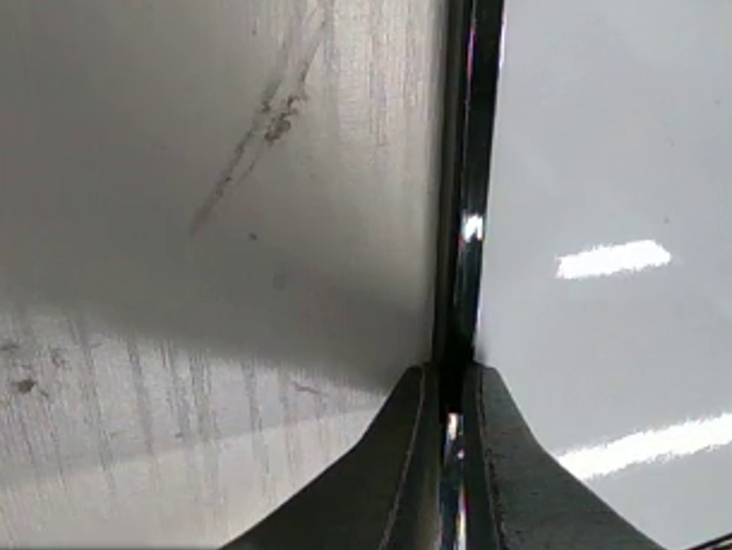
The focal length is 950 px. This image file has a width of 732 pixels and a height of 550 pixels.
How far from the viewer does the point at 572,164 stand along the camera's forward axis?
0.127m

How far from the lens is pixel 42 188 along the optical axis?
0.356 feet

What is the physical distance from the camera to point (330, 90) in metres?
0.112

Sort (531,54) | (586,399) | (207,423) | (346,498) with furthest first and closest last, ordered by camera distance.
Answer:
(586,399)
(207,423)
(531,54)
(346,498)

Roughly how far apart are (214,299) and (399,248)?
0.025 m

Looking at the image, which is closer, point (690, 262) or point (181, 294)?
point (181, 294)

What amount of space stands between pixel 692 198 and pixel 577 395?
0.040m

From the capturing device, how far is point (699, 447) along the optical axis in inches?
7.17

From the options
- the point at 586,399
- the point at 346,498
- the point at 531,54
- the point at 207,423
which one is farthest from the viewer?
the point at 586,399

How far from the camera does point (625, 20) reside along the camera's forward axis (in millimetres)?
115

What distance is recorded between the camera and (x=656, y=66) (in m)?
0.121

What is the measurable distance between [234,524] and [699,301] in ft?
0.277

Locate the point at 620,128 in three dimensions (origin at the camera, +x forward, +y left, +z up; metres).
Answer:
(0.125, -0.035, 0.020)

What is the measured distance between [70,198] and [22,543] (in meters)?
0.057

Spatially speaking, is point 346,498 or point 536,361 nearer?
point 346,498

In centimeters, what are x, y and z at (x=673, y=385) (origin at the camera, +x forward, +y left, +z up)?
(16.5, -5.5, -2.0)

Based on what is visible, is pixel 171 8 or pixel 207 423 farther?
pixel 207 423

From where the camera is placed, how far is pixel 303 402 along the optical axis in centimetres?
14.1

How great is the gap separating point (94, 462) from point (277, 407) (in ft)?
0.085

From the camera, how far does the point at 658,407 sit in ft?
0.552

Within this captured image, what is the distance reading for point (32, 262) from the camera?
0.372 feet

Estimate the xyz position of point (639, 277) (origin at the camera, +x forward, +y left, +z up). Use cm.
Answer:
(14.5, -4.3, 0.0)

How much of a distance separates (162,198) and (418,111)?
1.28 inches
